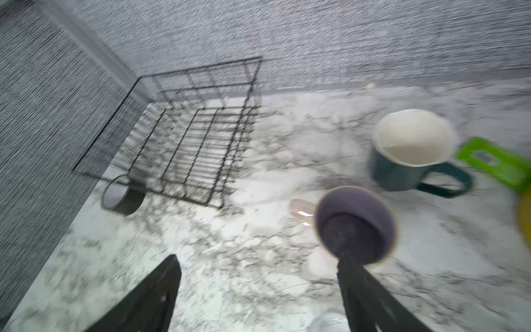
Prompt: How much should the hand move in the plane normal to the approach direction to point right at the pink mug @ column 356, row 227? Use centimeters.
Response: right: 15.9 cm, then down: 13.9 cm

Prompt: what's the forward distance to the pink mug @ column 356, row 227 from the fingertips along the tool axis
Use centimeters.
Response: 16.7 cm

